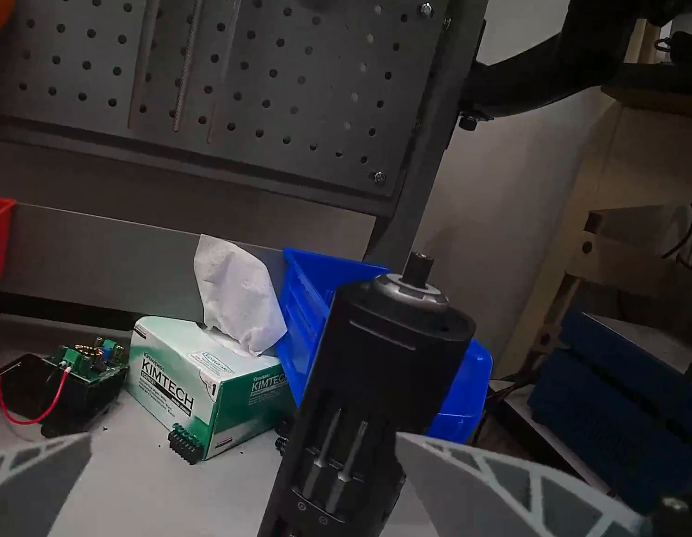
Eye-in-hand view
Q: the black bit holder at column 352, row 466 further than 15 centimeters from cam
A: yes
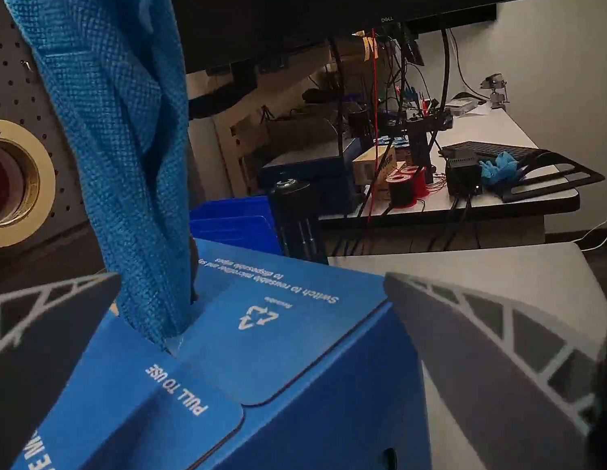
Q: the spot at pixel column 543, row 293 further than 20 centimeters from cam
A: yes
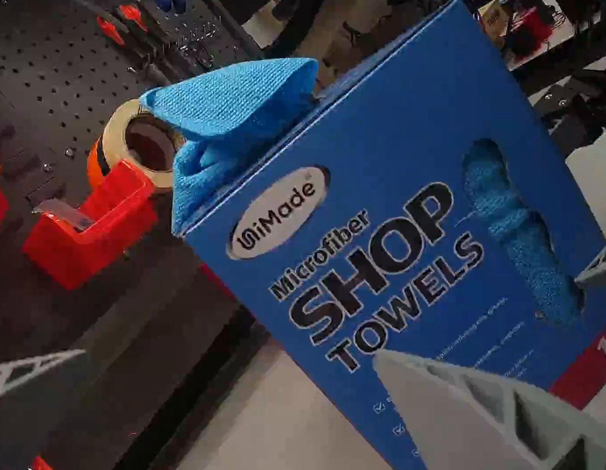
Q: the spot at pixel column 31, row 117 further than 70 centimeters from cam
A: no
